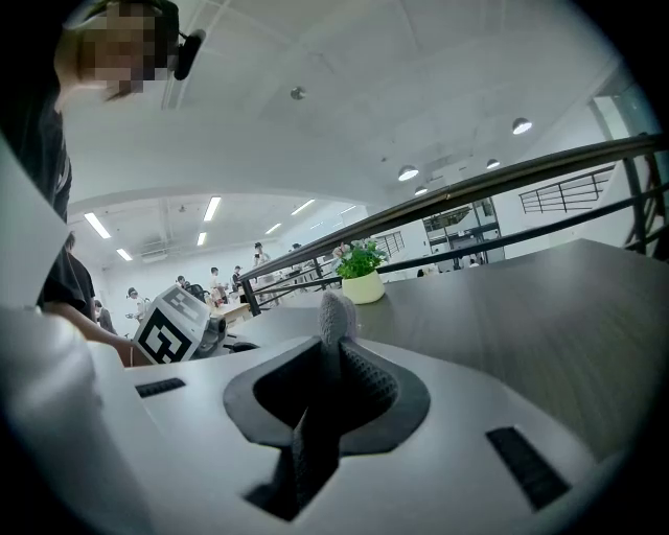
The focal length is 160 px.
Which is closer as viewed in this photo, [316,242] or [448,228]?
[316,242]

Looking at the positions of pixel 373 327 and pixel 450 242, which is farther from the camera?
pixel 450 242

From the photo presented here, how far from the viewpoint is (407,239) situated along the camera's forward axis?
684.2 cm

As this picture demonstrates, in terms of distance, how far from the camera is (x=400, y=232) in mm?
6949

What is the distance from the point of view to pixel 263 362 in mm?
67

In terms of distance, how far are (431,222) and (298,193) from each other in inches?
253.62

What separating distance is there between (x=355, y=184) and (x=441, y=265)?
550.2cm

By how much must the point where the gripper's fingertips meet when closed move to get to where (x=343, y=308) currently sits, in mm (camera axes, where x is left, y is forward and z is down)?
(-16, 3, -20)

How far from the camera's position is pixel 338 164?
11.611ft

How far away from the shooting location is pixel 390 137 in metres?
3.346

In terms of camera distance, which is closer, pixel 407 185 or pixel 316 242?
pixel 316 242

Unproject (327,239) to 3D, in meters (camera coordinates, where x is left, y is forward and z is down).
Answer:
(0.016, 0.815, -0.118)

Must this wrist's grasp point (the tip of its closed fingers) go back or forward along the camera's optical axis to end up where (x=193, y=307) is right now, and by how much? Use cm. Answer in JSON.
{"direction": "forward", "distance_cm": 5.0}

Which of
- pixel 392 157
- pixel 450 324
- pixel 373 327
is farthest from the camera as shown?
pixel 392 157

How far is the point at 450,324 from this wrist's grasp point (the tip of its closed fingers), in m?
0.234

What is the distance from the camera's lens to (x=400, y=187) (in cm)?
592.4

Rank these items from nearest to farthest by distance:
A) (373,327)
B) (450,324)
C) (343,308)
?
(343,308)
(450,324)
(373,327)

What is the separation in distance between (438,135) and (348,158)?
2871mm

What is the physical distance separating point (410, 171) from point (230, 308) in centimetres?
418.0

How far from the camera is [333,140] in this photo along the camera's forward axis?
10.272 ft

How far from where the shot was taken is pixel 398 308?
0.343 m

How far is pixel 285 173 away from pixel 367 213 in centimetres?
345.1

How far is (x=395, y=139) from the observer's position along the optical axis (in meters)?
3.453

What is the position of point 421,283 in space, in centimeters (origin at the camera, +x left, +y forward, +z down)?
(-27.7, 44.1, 6.5)

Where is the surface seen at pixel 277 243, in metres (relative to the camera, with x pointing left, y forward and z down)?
(2.385, 6.862, -0.831)

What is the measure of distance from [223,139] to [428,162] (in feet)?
20.491

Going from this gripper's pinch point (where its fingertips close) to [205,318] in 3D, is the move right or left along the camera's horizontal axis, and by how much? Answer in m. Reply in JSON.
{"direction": "left", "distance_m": 0.150}
